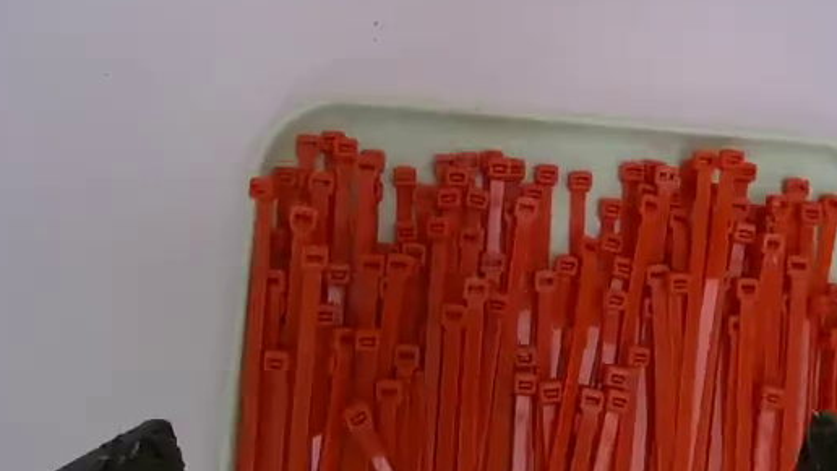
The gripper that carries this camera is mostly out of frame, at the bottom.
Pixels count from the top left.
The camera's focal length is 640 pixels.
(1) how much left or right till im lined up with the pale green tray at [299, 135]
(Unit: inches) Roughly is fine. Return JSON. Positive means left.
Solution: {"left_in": 3}
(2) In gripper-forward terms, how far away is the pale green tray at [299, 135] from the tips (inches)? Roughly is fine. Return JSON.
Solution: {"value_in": 7}
